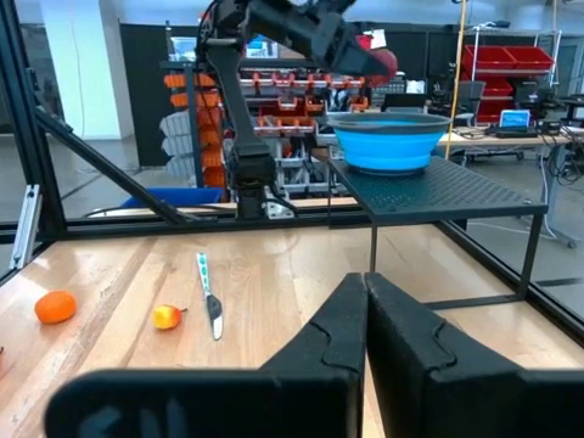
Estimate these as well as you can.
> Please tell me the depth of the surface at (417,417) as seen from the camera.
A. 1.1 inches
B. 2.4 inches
B. 2.4 inches
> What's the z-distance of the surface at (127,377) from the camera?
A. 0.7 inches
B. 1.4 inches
B. 1.4 inches
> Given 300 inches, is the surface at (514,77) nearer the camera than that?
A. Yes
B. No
A. Yes
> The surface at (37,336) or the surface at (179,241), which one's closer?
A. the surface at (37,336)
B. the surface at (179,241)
A. the surface at (37,336)
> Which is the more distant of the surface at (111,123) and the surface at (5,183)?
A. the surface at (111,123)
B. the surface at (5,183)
A. the surface at (111,123)
